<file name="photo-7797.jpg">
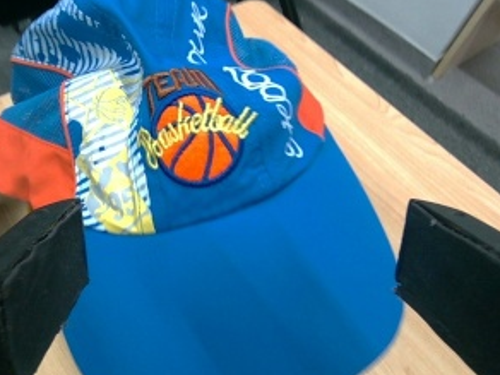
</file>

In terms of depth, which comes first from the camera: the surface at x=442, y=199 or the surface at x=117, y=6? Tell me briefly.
The surface at x=117, y=6 is nearer.

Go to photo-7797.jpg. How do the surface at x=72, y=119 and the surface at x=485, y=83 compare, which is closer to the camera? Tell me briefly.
The surface at x=72, y=119, by the look of it.

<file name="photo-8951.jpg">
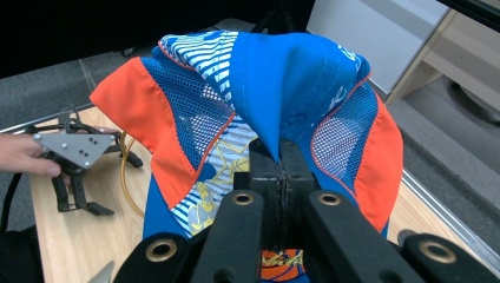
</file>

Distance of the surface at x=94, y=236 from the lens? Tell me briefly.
I'd estimate 39.3cm.

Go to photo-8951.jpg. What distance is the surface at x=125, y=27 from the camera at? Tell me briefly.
I'd say 135.6cm.

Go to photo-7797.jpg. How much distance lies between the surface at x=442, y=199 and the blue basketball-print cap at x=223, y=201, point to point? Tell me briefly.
Roughly 39.0cm in a straight line.

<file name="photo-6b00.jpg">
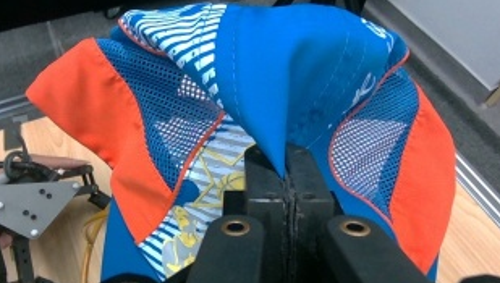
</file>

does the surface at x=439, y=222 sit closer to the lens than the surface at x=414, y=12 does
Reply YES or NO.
YES.

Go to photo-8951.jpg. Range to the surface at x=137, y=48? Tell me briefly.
About 164.0cm from the camera.

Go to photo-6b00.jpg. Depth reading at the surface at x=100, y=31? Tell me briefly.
Estimated at 152.7cm.

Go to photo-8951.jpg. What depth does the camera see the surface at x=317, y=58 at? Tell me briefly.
11.1cm from the camera.

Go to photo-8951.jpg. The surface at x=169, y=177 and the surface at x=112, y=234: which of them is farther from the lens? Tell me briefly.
It's the surface at x=112, y=234.

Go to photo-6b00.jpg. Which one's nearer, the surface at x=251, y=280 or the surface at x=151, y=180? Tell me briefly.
The surface at x=251, y=280, I think.

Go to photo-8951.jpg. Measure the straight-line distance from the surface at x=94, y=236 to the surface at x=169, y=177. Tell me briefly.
Around 34.3cm.

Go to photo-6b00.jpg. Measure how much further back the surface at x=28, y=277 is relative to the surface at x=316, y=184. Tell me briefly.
24.6cm more distance.

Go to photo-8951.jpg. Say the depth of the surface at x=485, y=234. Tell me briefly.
The depth is 109.9cm.

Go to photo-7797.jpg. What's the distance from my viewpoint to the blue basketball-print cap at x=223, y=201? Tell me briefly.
Around 14.0cm.

